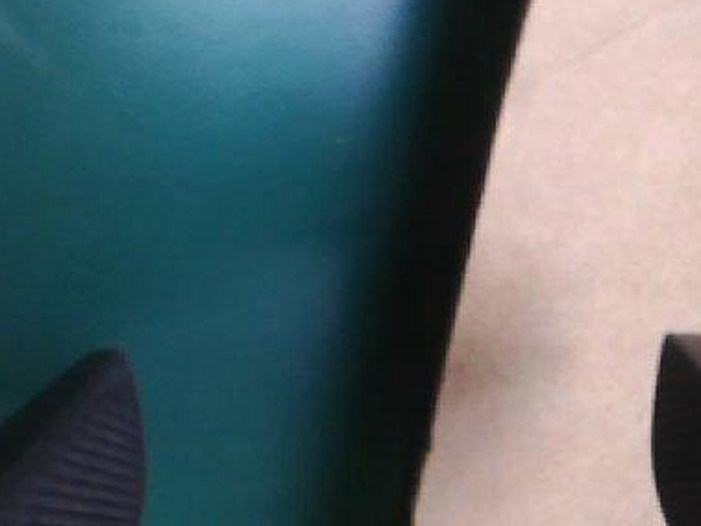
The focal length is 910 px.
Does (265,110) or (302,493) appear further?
(302,493)

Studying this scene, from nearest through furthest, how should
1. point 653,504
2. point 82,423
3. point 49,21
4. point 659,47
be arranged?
1. point 82,423
2. point 49,21
3. point 659,47
4. point 653,504

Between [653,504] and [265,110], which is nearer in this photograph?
[265,110]

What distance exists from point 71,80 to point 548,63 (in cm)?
7.3

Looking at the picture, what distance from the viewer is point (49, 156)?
0.437 feet

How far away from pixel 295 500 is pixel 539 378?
49 mm

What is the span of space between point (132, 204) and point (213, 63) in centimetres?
2.5

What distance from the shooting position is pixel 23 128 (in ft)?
0.428

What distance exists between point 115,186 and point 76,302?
0.019 metres

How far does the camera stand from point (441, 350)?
16.5cm

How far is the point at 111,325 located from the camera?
0.478 ft

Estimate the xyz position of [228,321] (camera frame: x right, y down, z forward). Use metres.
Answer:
(-0.020, 0.009, 0.152)

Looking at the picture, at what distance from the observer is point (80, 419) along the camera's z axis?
102 millimetres

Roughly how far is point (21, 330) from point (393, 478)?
0.236 ft

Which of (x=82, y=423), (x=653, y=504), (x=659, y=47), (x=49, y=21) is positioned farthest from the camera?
(x=653, y=504)

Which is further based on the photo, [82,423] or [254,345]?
[254,345]

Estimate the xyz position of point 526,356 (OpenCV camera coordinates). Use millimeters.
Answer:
(31, 17, 165)

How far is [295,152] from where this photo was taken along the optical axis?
143mm

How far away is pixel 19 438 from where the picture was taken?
96 mm

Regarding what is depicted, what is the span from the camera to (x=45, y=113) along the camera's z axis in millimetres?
131

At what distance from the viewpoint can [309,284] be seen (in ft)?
0.503

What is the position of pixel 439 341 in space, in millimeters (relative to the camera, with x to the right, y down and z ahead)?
(16, 14, 165)

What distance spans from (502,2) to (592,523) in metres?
0.105
